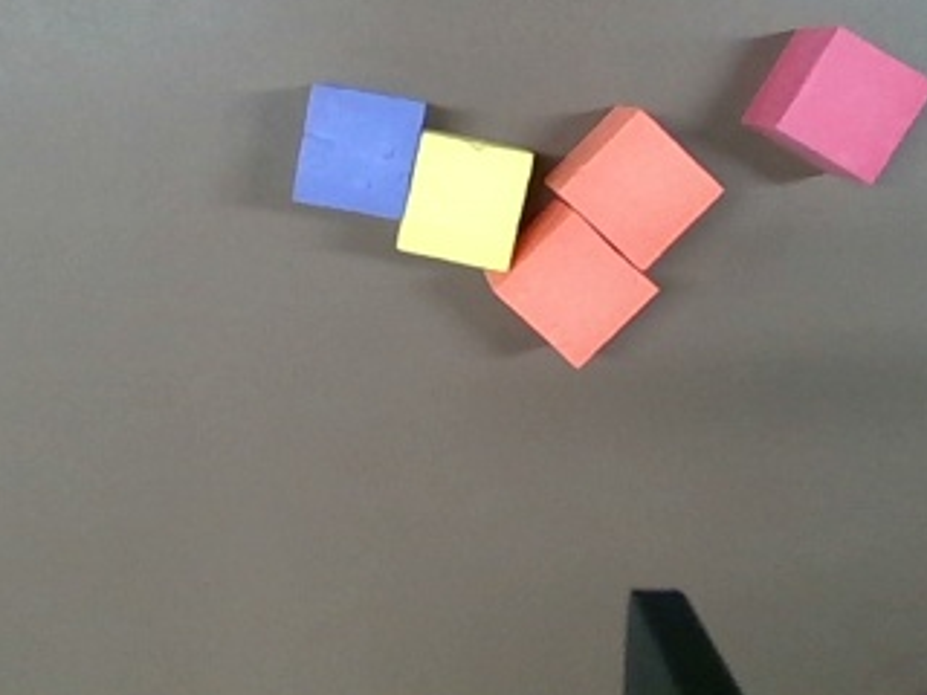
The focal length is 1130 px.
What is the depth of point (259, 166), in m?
0.639
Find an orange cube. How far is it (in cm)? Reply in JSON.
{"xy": [575, 291], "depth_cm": 58.6}
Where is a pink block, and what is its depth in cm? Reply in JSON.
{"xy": [838, 102], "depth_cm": 56.8}
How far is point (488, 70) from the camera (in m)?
0.631
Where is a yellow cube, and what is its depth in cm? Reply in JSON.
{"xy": [464, 204], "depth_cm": 58.2}
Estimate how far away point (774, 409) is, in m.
0.653
